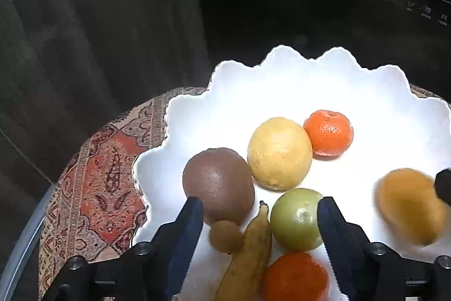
the yellow round fruit seen at (279,149) width:
5.1 cm
camera-nearest of the green round fruit seen at (293,217) and the yellow round fruit seen at (279,149):
the green round fruit
depth to the banana:
13.3 cm
